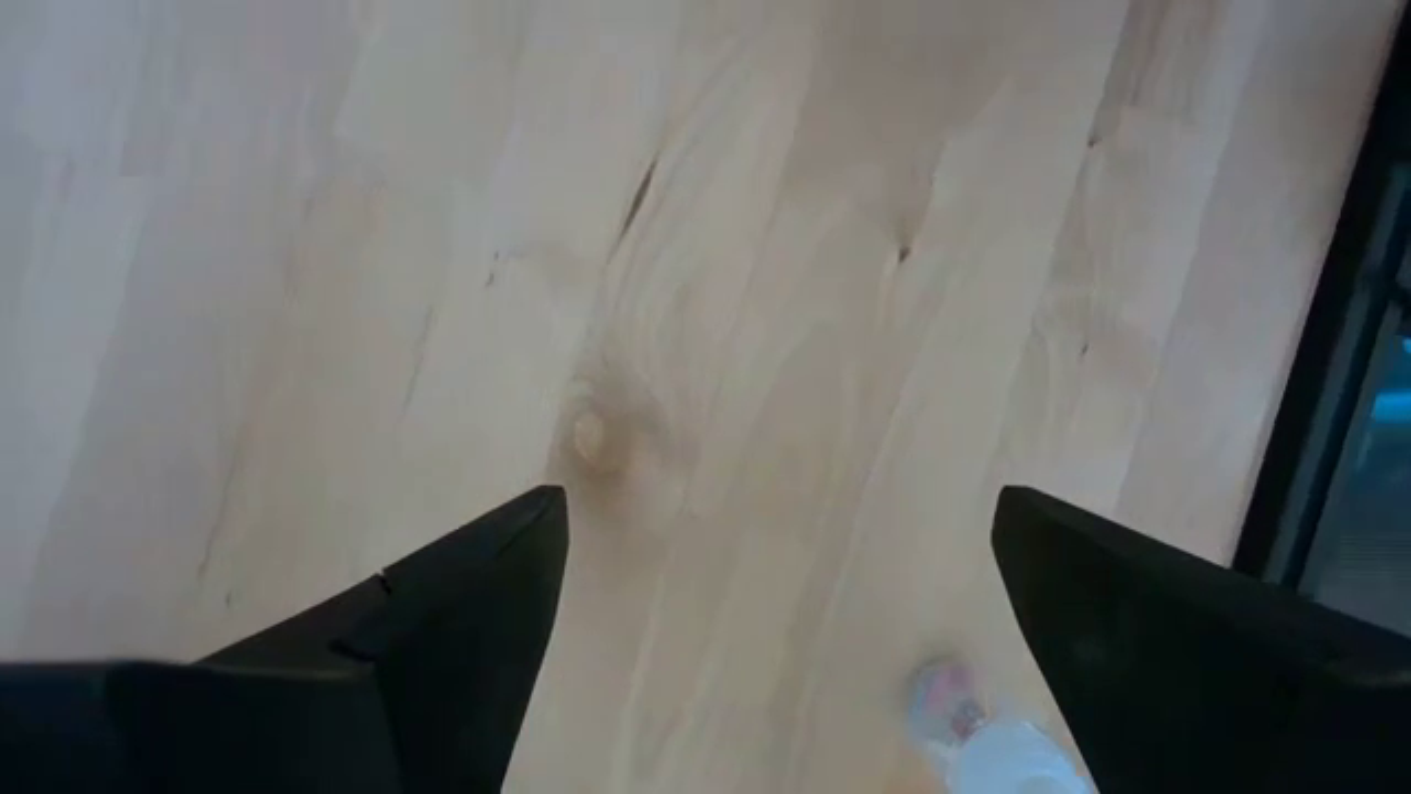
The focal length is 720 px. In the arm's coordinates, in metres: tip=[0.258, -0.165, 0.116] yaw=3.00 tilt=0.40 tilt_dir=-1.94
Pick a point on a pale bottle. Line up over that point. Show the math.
Pale bottle: at (993, 739)
Spot straight below the gripper: (707, 478)
Offset right in the picture ≈ 0.073 m
Offset up in the picture ≈ -0.068 m
Picture right, in the arm's axes = (cos(yaw), sin(yaw)) = (cos(3.00), sin(3.00)) = (-0.990, 0.141)
Picture up, in the arm's axes = (-sin(yaw), cos(yaw)) = (-0.141, -0.990)
Move = offset right × picture right + offset up × picture up = 0.073 × (-0.990, 0.141) + (-0.068) × (-0.141, -0.990) = (-0.063, 0.078) m
New position = tip + move = (0.258, -0.165) + (-0.063, 0.078) = (0.195, -0.087) m
Length of the move = √((-0.063)² + 0.078²) = 0.100 m
Lined up to begin with (within 0.02 m)? 0.100 ≥ 0.02, so no
